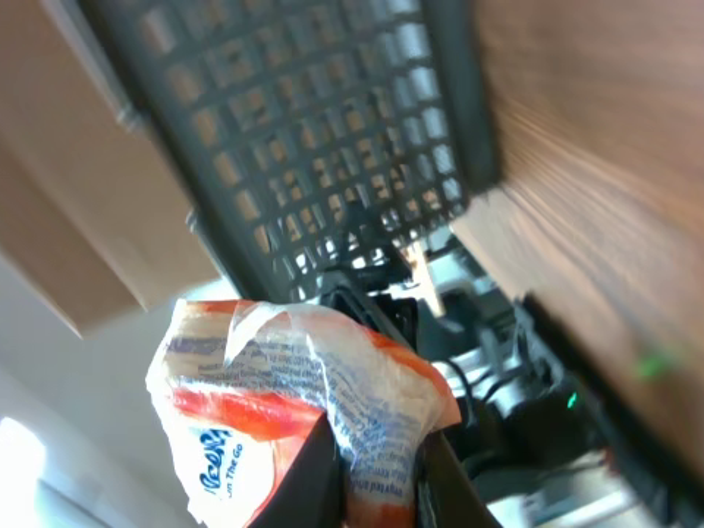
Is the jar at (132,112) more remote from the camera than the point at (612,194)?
I don't see a jar.
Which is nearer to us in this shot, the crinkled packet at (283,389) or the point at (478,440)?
The crinkled packet at (283,389) is the nearer one.
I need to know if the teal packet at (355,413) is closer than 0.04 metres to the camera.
This photo doesn't show any teal packet.
